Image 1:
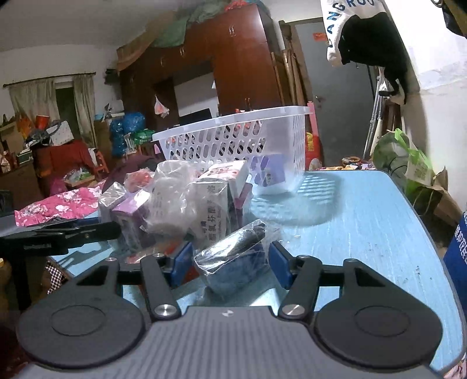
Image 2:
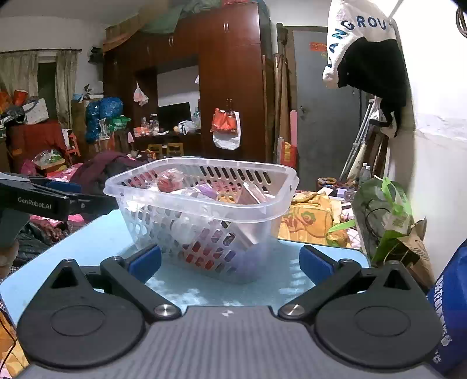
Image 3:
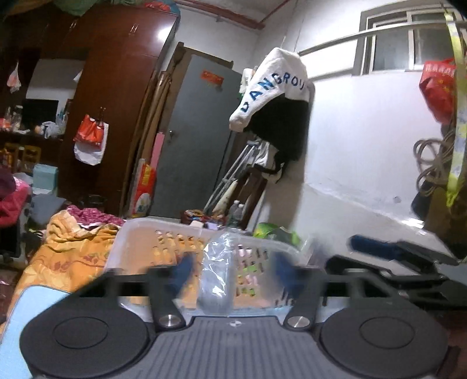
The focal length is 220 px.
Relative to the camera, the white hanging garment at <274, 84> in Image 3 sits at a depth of one hundred one centimetres.
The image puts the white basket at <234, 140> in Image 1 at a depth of thirty-two centimetres.
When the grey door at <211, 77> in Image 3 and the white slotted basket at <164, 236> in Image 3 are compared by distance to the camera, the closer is the white slotted basket.
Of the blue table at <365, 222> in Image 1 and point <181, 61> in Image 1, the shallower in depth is the blue table at <365, 222> in Image 1.
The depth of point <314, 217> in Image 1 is twenty-four centimetres.
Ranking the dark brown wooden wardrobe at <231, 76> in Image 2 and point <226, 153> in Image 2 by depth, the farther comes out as point <226, 153> in Image 2.
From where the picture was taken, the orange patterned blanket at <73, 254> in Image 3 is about sixty-eight centimetres away.
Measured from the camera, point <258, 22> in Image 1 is one hundred ninety-three centimetres away.
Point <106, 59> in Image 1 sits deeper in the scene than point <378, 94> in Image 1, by one hundred eighty-five centimetres.
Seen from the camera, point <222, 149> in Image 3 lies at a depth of two hundred sixty-one centimetres.
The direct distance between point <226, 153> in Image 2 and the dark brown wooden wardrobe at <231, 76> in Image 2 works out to ninety-one centimetres.
